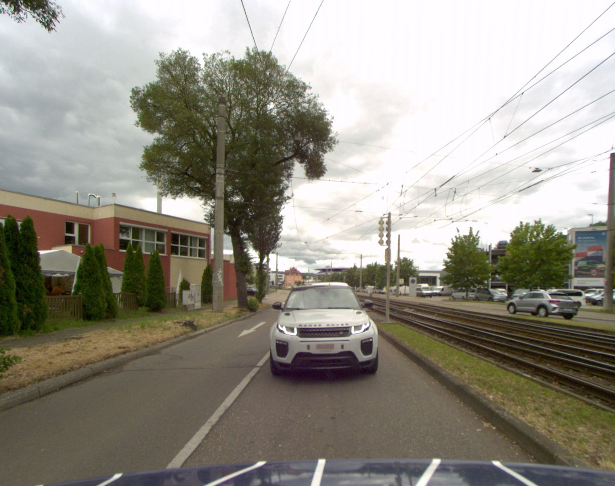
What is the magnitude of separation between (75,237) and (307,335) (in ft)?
82.0

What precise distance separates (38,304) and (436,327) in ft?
47.3

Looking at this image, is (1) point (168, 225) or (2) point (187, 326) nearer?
(2) point (187, 326)

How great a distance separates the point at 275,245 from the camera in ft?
91.4

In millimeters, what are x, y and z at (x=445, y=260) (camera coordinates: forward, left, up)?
(46710, -19542, -2553)

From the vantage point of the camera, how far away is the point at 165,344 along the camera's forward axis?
952cm

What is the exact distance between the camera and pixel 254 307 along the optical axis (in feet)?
69.4

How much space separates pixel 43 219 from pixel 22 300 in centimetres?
1539

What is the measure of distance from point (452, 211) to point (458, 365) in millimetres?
16293

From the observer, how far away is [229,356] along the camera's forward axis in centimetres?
839

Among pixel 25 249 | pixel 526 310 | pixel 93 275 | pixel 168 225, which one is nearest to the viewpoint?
pixel 25 249

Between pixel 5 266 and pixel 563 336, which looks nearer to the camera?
pixel 5 266

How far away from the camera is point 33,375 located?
575 cm

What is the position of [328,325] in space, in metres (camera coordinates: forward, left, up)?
(5.53, -0.36, -1.39)

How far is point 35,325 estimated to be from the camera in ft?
34.6

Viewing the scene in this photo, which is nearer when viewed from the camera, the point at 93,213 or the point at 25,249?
the point at 25,249

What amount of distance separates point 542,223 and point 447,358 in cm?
3262

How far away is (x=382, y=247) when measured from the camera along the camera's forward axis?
14070 mm

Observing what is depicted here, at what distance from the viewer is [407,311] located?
71.2ft

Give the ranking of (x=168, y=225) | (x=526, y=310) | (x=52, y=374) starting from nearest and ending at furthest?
1. (x=52, y=374)
2. (x=526, y=310)
3. (x=168, y=225)

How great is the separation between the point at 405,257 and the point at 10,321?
64351mm

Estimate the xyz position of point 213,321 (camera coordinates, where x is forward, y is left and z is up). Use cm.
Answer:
(1472, 408, -348)

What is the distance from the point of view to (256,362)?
7.60m
